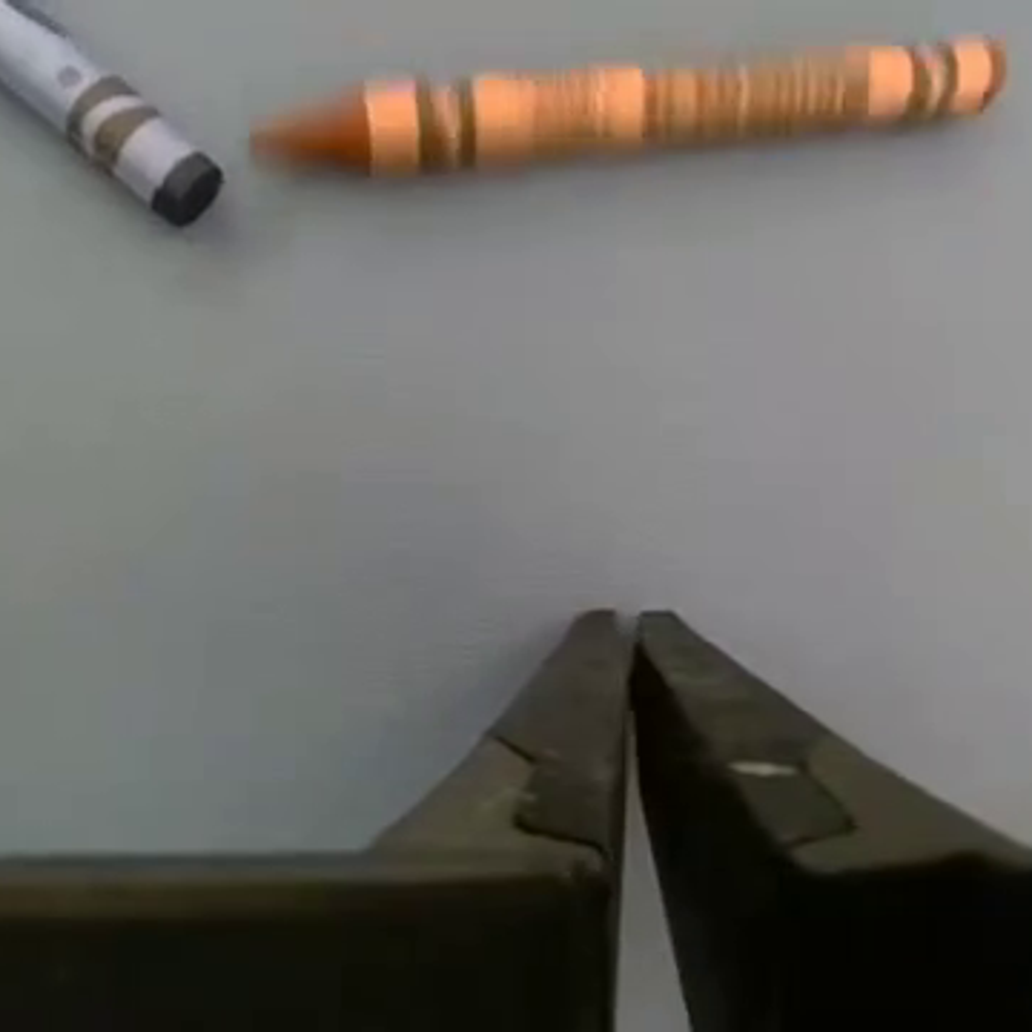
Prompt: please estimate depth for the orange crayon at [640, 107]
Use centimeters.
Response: Approx. 10.5 centimeters

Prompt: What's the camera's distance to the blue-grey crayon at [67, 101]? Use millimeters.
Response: Approx. 93 millimeters

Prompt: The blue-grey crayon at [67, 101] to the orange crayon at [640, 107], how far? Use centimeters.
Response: Approx. 6.0 centimeters

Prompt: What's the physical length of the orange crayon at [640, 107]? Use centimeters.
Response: Approx. 8.9 centimeters

